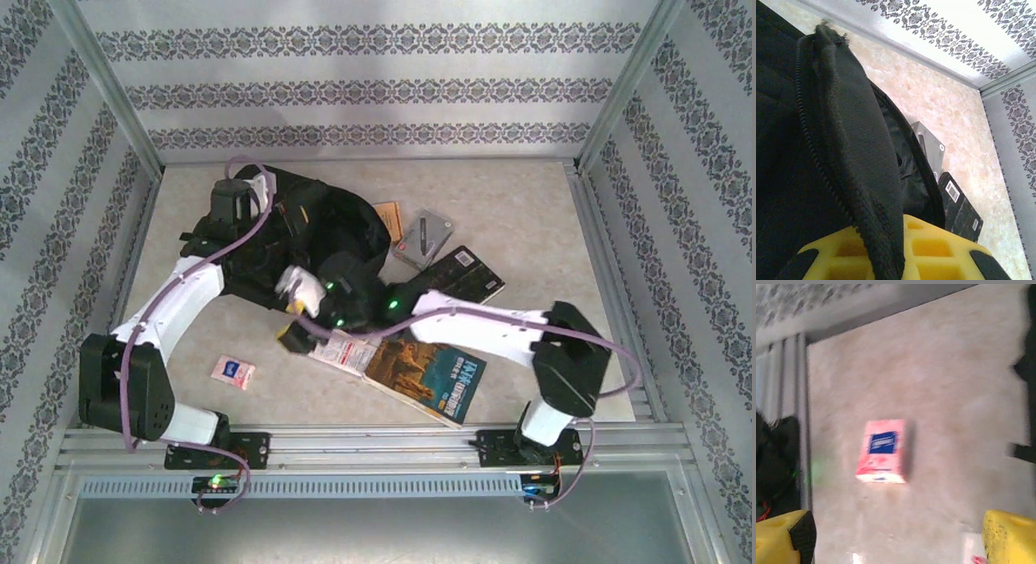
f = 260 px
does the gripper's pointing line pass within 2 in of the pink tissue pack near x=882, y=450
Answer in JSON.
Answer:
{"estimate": false}
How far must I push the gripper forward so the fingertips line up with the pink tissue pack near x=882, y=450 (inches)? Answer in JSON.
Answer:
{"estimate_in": 7.3}
